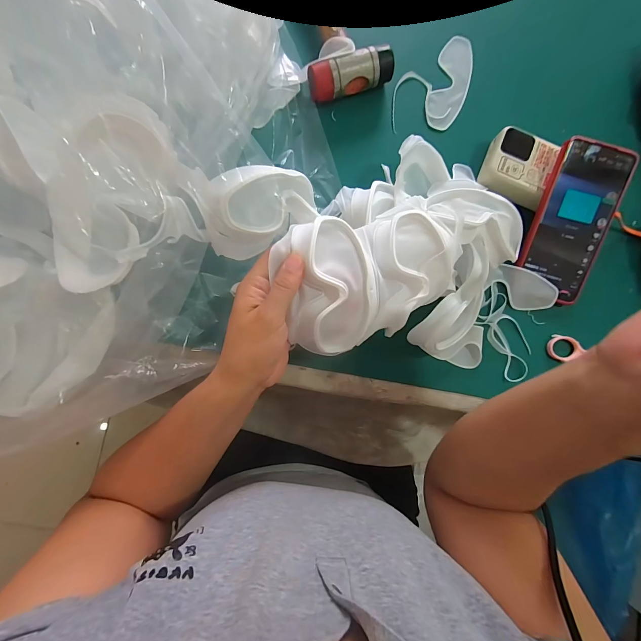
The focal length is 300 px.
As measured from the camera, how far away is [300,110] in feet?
1.167

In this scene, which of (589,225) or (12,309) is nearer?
(12,309)

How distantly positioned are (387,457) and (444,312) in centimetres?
25.5

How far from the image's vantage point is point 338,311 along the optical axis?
10.05 inches

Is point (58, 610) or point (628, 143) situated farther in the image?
point (628, 143)

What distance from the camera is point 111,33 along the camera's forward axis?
225mm

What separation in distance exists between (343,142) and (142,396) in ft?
1.149

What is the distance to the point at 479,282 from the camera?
12.22 inches

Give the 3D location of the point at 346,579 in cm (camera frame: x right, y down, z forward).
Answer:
(1.7, 17.6, 20.6)

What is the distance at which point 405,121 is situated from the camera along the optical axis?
0.373 m

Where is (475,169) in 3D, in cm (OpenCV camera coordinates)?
(19.0, -18.5, 37.2)

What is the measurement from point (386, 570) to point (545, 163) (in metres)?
0.429

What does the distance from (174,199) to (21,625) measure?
277 millimetres

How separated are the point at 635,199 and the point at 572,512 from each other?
887 millimetres

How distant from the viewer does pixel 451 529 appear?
0.935ft

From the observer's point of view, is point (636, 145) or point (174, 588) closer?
point (174, 588)

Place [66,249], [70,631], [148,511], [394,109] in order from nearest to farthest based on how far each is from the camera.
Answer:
[70,631] < [66,249] < [148,511] < [394,109]

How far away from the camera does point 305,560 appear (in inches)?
8.43

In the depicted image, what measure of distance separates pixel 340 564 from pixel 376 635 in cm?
6.1

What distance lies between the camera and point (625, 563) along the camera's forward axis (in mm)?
756

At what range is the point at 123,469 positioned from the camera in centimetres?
28.7

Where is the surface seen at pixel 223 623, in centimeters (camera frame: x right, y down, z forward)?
(-5.4, 16.9, 17.0)

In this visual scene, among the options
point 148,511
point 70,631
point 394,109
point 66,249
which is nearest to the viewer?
point 70,631
